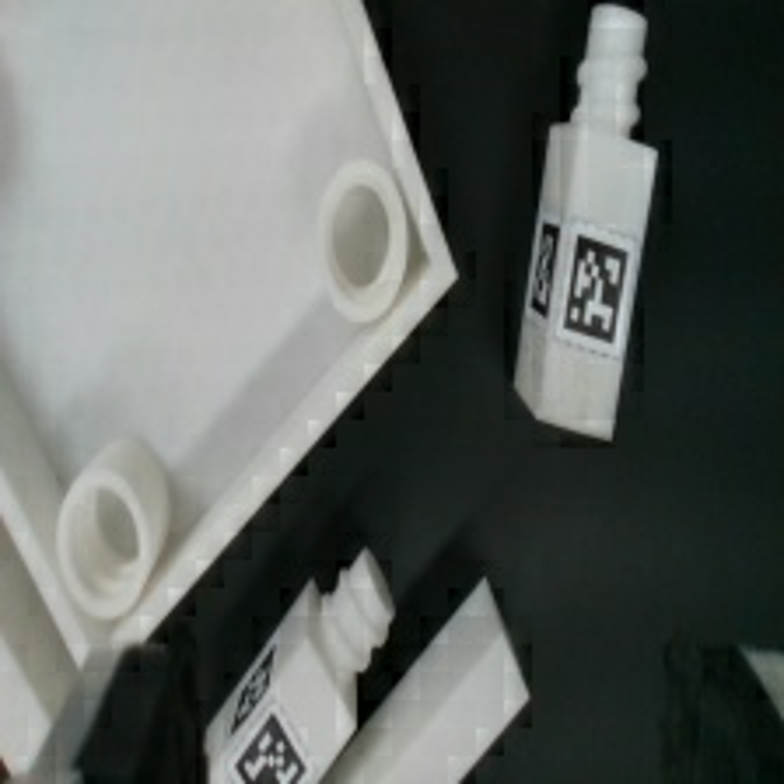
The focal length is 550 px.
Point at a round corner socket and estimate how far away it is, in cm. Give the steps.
Position in the image: (362, 225)
Edge pixels: (320, 241), (407, 241)
Apparent size = 407 - 320 = 87 px
Real size ≈ 3.2 cm
Distance = focal length * real size / apparent size = 550 * 3.2 / 87 = 20.2 cm
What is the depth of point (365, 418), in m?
0.235
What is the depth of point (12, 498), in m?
0.197
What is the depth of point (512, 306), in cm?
23.4
